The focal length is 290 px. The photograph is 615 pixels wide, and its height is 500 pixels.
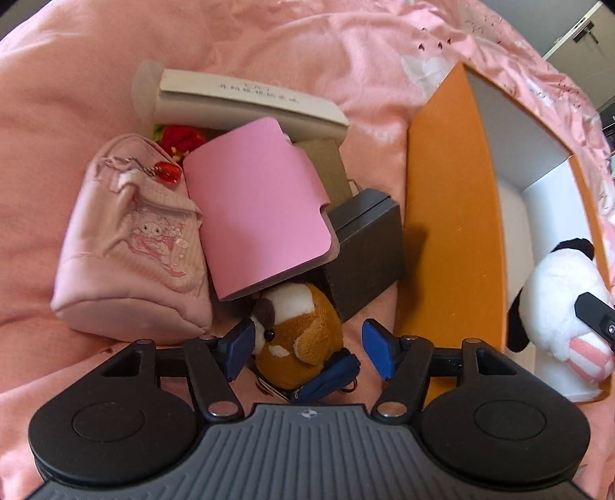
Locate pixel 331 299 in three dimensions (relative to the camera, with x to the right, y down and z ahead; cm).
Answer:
(1.6, 2.8, 19.3)

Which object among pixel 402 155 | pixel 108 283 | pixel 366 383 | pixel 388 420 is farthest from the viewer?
pixel 402 155

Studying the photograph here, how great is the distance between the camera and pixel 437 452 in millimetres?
44

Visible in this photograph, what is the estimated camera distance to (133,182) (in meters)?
0.115

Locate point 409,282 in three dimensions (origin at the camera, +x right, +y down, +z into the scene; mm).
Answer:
(83, 20, 224)

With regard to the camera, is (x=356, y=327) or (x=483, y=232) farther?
(x=356, y=327)

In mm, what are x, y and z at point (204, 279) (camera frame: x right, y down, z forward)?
(-58, 12, 154)

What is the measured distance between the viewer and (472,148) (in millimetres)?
174

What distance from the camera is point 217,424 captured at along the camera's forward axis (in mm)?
57

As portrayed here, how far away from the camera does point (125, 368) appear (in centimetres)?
7.4

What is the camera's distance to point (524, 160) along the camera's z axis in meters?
0.285

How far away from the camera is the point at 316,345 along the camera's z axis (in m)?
0.145

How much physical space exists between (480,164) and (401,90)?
19.5 centimetres

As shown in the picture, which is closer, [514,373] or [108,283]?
[514,373]

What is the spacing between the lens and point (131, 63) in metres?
0.144

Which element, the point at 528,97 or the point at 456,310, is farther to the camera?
the point at 528,97

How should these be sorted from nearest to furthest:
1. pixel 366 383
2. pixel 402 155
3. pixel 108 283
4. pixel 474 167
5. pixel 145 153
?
pixel 108 283
pixel 145 153
pixel 474 167
pixel 366 383
pixel 402 155

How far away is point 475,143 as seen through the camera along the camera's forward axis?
0.556 feet

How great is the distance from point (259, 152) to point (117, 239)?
10.2cm

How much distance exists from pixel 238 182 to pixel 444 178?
0.158 meters

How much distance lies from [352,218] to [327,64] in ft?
0.686

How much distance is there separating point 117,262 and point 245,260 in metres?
0.071

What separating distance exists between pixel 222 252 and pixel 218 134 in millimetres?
101
